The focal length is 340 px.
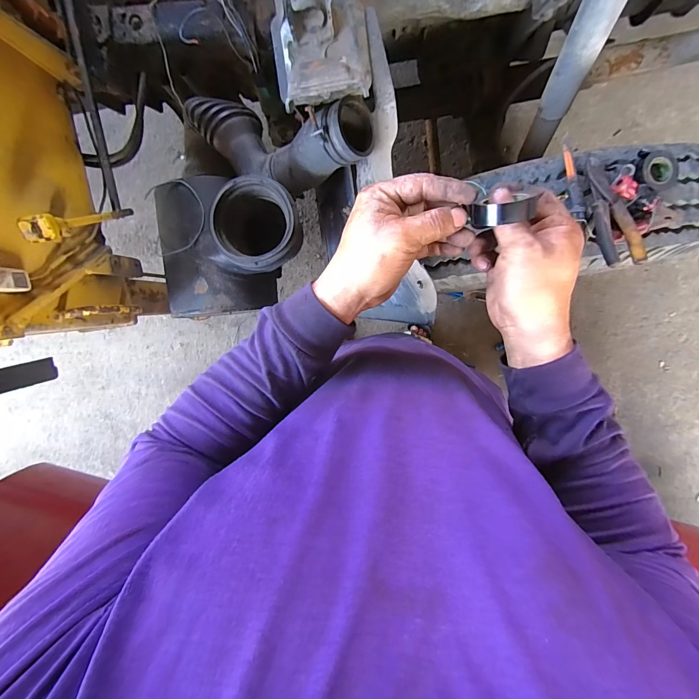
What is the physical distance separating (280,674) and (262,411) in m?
0.20

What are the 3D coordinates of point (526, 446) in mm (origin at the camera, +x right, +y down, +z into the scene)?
(170, 93, 323)

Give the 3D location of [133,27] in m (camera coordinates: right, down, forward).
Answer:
(-0.402, -0.599, 0.627)

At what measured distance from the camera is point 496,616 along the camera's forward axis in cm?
17.6

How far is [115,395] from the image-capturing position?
1355 mm

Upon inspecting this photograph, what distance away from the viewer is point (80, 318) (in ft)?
1.85

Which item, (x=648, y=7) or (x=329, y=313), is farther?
(x=648, y=7)

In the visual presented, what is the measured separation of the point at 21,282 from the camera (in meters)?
0.46

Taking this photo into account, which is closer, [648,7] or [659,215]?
[659,215]

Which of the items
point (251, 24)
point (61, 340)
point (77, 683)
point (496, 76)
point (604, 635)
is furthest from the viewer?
point (61, 340)

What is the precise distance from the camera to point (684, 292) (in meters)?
1.12

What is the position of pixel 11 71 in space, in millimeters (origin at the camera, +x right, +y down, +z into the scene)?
(-508, -417, 506)

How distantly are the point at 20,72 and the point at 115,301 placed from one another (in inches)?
14.28

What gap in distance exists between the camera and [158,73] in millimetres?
722

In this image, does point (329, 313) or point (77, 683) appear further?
point (329, 313)

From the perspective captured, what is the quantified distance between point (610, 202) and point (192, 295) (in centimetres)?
72.9

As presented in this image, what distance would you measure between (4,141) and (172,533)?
627mm

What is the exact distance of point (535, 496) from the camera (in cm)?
24.5

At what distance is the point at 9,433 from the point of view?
4.198 ft

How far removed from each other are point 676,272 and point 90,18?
165.3cm

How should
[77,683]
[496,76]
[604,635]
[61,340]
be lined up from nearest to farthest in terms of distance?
[77,683], [604,635], [496,76], [61,340]

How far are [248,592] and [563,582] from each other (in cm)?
17.2

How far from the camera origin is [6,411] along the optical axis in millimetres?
1266
